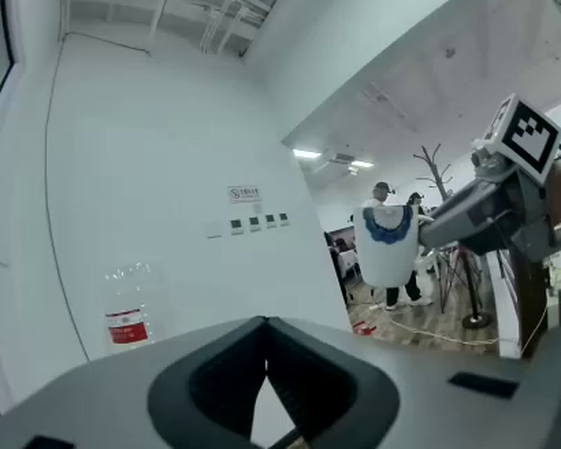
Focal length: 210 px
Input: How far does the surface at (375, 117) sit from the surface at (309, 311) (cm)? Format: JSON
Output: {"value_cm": 459}
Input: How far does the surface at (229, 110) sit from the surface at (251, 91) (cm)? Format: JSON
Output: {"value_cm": 47}
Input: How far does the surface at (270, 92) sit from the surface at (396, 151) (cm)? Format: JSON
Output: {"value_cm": 549}
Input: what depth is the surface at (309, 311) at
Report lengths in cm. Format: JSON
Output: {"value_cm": 139}
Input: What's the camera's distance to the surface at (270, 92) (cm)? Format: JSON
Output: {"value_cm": 182}
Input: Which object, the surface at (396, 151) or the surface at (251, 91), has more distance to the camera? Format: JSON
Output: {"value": "surface at (396, 151)"}
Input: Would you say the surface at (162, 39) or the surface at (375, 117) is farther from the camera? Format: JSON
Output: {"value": "surface at (375, 117)"}
